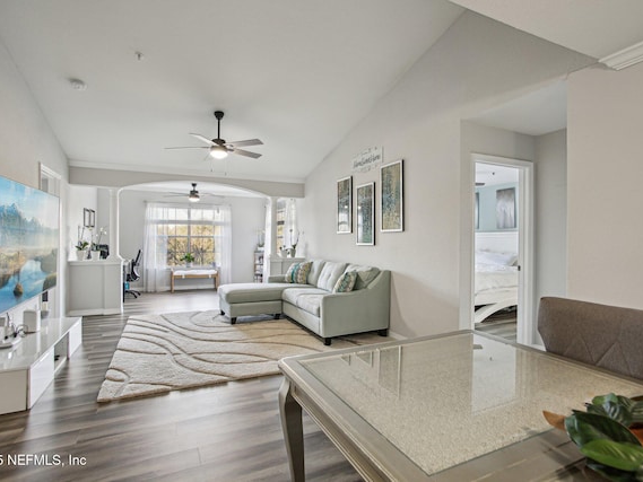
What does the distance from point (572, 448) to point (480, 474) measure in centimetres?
26

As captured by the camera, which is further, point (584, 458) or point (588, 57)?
point (588, 57)

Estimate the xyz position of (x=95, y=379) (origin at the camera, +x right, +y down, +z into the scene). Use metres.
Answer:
(-1.92, 1.18, 2.94)

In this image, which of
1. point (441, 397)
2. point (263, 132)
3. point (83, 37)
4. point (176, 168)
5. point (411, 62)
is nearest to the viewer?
point (441, 397)

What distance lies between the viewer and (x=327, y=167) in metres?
5.92

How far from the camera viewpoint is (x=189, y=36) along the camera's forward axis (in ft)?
10.4

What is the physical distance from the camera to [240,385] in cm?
287

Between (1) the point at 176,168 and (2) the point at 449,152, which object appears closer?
(2) the point at 449,152

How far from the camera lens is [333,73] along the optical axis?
388 cm

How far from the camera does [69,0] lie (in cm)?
272

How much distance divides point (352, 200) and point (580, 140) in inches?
120

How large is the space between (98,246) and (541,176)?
668 cm

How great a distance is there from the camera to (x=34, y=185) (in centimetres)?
383

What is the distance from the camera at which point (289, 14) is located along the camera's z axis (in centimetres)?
307

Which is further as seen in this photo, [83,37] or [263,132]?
[263,132]

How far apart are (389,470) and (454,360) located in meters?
0.78

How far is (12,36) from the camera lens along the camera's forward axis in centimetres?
300

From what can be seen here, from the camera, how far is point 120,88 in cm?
380

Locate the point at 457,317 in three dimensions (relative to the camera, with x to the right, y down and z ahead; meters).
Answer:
(1.29, 0.73, 3.27)

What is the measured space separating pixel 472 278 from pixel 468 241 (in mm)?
360

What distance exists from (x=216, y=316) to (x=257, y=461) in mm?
3643

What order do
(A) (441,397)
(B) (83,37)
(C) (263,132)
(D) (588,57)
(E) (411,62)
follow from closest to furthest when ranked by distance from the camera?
1. (A) (441,397)
2. (D) (588,57)
3. (B) (83,37)
4. (E) (411,62)
5. (C) (263,132)

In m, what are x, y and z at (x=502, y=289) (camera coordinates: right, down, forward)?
(2.53, 0.68, 4.81)
